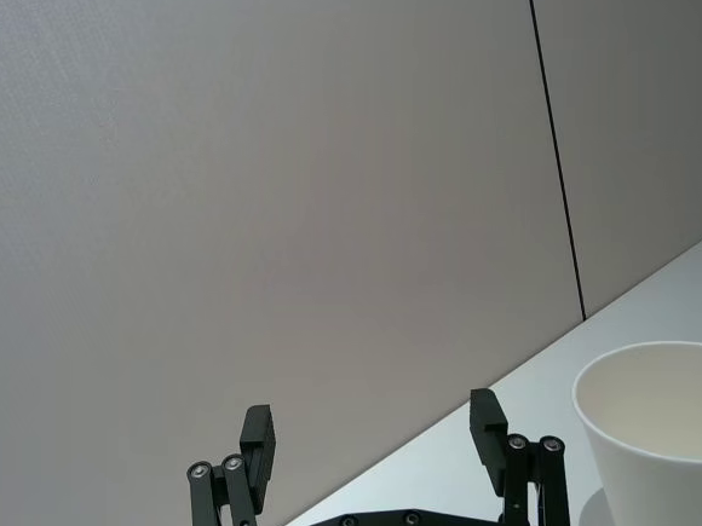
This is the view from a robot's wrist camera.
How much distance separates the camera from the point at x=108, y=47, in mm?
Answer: 263 millimeters
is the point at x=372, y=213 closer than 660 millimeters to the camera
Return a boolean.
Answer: true
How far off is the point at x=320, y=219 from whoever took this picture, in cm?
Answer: 34.0 centimeters
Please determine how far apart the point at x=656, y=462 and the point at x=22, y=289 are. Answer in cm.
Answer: 31.7 centimeters
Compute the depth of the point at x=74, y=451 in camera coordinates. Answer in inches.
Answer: 11.3 inches
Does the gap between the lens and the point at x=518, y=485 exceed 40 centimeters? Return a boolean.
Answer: false
